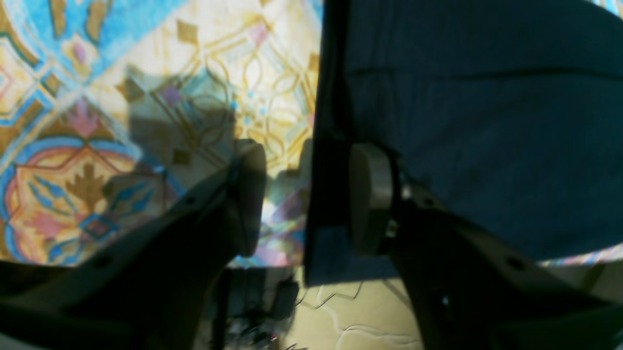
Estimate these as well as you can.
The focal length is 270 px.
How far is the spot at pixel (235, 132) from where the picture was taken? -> Roughly 122 mm from the viewpoint.
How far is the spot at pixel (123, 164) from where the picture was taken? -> Roughly 117 mm from the viewpoint.
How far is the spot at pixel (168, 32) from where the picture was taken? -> Roughly 102 mm from the viewpoint.
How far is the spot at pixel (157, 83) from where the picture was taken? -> Roughly 108 mm from the viewpoint.
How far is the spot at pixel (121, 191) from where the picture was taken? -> Roughly 121 mm from the viewpoint.
